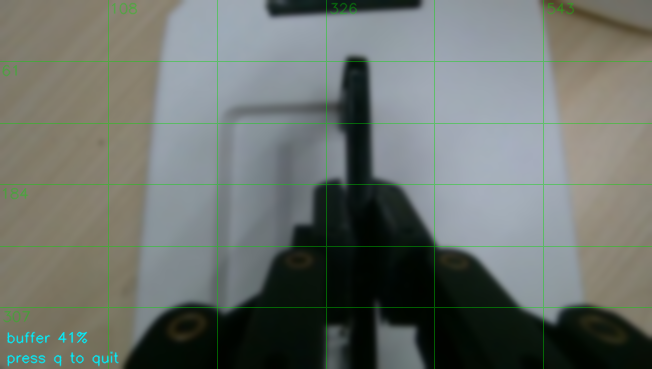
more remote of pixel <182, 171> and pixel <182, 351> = pixel <182, 171>
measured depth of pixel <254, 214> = 15 centimetres
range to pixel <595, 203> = 15 centimetres
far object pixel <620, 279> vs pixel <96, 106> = pixel <96, 106>
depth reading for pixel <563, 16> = 17 centimetres
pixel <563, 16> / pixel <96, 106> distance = 25 centimetres
